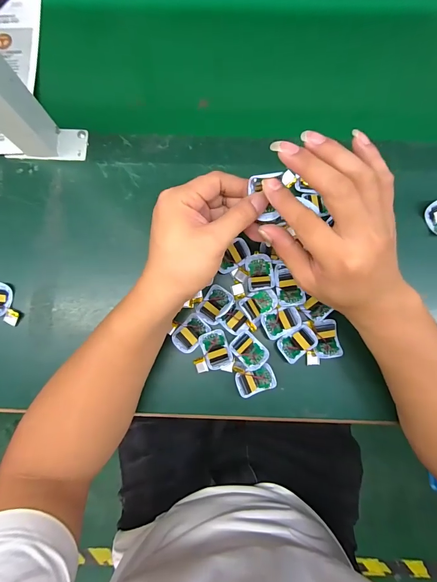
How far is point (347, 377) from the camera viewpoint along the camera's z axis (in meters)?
0.382

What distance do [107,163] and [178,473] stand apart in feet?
1.429

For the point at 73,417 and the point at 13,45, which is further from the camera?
the point at 13,45

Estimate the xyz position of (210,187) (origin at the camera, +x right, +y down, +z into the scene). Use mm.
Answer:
(-7, -88, 279)

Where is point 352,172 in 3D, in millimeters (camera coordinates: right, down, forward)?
(98, -86, 240)

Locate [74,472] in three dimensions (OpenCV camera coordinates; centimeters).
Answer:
(-13.6, 17.3, 31.3)

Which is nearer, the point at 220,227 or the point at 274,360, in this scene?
the point at 220,227

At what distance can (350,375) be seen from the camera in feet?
1.252

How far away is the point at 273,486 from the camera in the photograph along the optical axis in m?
0.455

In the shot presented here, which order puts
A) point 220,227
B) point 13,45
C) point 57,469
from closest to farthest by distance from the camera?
1. point 220,227
2. point 57,469
3. point 13,45

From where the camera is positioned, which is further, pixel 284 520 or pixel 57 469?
pixel 284 520

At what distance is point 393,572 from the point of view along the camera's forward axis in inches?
40.86

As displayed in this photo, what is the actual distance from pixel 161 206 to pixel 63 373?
18.2 cm

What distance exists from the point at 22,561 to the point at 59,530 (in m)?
0.032

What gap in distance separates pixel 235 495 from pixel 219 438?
0.305 feet

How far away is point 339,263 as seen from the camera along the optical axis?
25.2 centimetres

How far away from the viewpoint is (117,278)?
0.389 metres

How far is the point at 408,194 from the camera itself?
1.329ft

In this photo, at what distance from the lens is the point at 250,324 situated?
1.214 ft

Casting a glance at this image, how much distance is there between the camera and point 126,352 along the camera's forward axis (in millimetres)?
289

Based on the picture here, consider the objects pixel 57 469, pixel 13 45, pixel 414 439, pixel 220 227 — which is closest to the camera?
pixel 220 227

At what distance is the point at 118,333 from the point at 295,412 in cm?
22.3

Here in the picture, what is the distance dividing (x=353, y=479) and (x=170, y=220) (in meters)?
0.507
